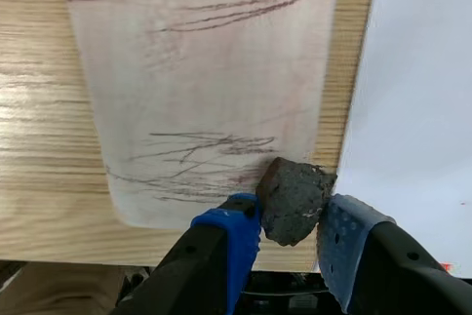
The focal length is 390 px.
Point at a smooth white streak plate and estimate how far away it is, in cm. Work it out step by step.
Location: (194, 93)
Endpoints: (91, 97), (321, 97)
Size in the image = 321 - 91 = 230 px
Real size ≈ 6.0 cm
Distance = focal length · real size / size in the image = 390 · 6.0 / 230 = 10.2 cm
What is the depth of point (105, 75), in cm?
9.6
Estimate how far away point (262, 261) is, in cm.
15.3
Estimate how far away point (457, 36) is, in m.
0.101
